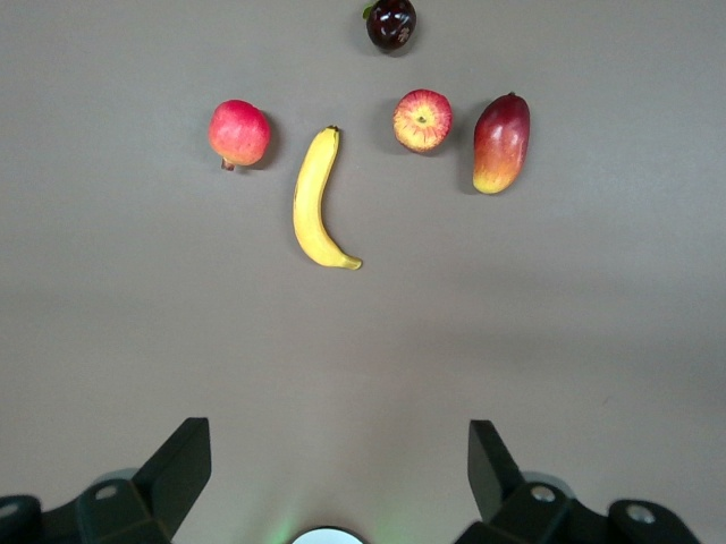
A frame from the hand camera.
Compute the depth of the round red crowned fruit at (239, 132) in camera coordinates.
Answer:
53.5 centimetres.
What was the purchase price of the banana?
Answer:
The photo cannot show its price.
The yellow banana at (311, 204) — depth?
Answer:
57.5 centimetres.
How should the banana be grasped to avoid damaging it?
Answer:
It should be grasped gently around the middle with light, even pressure to avoid bruising.
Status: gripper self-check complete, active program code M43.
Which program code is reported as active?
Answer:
The active program code is M43.
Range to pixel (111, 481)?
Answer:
10.7 centimetres.
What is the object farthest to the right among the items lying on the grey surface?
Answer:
It appears to be a mango with red and yellow skin.
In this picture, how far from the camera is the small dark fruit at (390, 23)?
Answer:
52.2 centimetres.
